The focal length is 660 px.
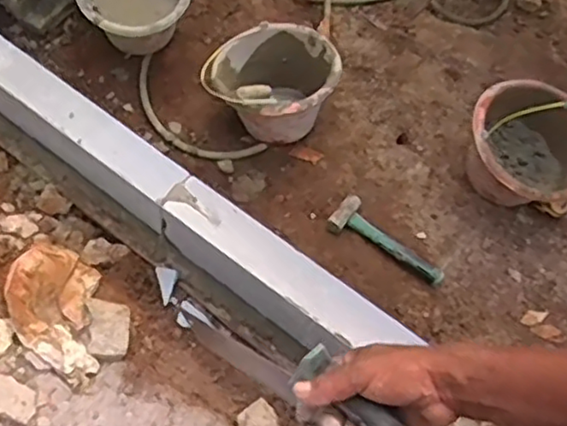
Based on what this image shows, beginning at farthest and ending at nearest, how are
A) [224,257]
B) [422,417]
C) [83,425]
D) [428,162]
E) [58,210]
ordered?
[428,162], [58,210], [224,257], [83,425], [422,417]

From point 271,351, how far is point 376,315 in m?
0.287

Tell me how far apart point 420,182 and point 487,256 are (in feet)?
0.794

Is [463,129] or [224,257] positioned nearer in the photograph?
[224,257]

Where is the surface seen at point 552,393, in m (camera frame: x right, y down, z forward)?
(0.195, 0.131, 0.512)

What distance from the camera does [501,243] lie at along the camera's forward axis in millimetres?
1712

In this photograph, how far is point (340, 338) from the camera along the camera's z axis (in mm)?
1339

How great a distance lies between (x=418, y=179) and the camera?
68.67 inches

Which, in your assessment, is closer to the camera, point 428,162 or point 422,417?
point 422,417

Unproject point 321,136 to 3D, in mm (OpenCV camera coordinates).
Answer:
(100, -206, 1772)

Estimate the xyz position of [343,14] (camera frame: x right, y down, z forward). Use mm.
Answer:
(178, -603, 1993)

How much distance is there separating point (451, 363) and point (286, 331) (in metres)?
0.977

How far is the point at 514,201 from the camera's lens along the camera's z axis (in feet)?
5.734

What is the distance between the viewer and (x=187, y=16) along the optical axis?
6.302 feet

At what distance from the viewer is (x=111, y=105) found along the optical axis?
5.845ft

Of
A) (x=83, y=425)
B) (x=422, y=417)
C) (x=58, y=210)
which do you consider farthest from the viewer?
(x=58, y=210)

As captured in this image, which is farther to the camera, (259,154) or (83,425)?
(259,154)

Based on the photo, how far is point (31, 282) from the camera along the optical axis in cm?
138.9

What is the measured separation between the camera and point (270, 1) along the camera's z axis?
78.69 inches

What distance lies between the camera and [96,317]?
137.1cm

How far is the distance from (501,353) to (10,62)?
1.362 meters

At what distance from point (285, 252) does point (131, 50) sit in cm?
82.5

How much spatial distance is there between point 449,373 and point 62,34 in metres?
1.610
